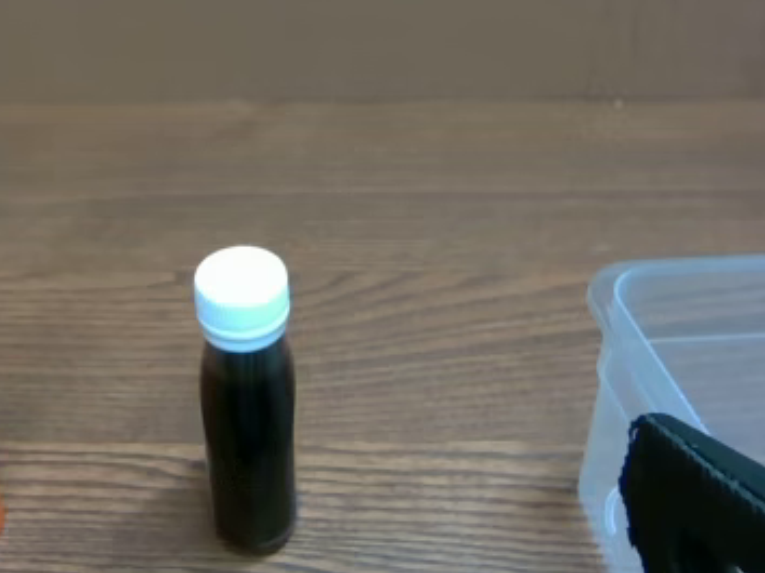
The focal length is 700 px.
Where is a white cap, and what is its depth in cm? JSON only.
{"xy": [238, 277], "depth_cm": 21.7}
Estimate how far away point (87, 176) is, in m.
0.508
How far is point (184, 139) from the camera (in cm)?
55.4
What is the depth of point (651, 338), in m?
0.260
